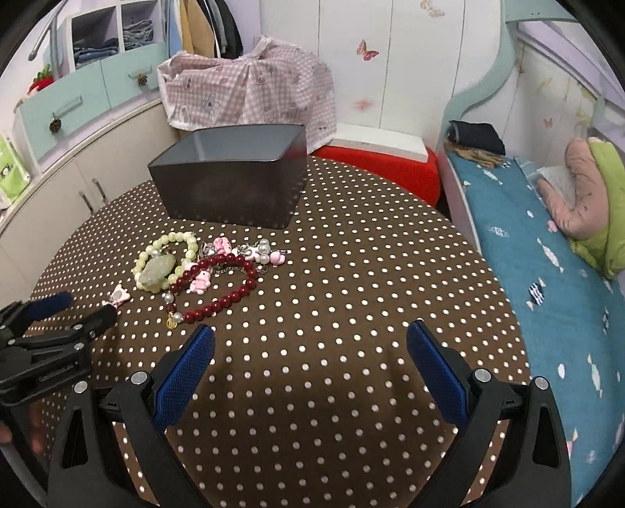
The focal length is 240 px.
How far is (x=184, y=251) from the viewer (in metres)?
0.20

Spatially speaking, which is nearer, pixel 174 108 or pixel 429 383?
pixel 429 383

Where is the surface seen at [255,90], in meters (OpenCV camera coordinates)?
(-0.174, -0.567, 0.644)

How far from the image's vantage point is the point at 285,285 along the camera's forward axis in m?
0.18

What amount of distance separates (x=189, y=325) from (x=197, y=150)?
15.7 centimetres

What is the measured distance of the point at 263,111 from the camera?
0.72m

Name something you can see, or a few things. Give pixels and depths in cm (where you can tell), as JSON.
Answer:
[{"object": "box", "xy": [231, 188], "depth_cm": 19.0}, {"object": "bracelets", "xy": [219, 278]}]

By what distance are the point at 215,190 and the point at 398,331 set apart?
0.18 m

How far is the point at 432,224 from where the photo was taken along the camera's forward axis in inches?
8.61

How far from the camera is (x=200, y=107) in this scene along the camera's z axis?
0.72 m

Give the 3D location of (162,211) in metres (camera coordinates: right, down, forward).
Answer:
(-0.175, -0.060, 0.250)

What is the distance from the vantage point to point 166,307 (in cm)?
15.9

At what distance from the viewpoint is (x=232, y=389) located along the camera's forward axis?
12.7 centimetres

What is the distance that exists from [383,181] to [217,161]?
19.1 centimetres

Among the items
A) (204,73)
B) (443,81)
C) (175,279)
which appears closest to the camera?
(175,279)

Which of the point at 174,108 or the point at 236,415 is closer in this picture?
the point at 236,415

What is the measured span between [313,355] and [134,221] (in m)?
0.26

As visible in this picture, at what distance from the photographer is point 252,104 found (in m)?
0.66
